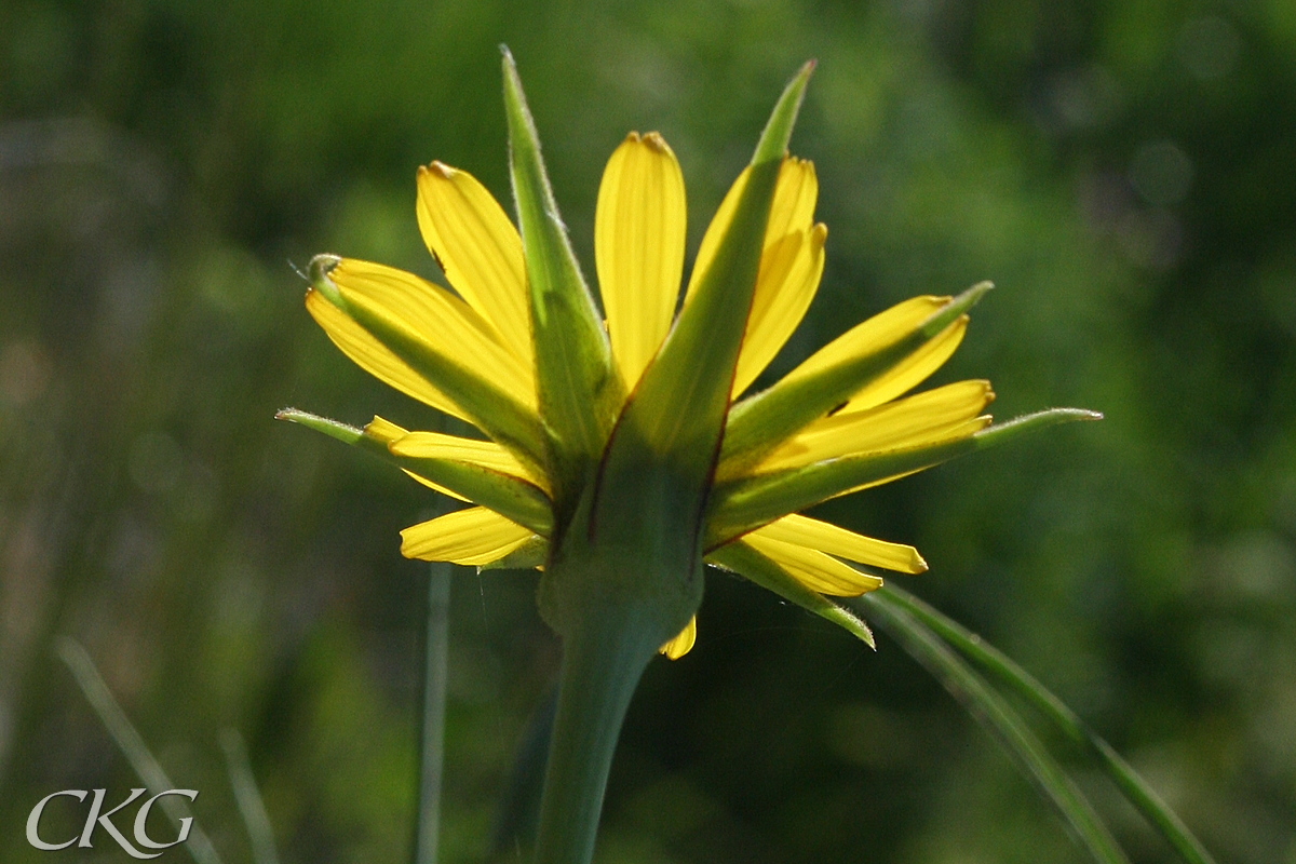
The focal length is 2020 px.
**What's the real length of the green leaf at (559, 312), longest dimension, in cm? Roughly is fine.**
Approx. 3 centimeters.

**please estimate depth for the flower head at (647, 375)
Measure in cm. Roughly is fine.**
Approx. 12 centimeters.

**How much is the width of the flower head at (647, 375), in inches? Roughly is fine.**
Approx. 2 inches.

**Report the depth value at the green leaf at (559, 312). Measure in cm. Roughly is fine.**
Approx. 12 centimeters.

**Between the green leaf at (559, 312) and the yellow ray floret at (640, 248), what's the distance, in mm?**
Approx. 6 millimeters.

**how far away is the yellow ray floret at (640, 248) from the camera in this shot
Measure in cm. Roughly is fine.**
Approx. 12 centimeters.

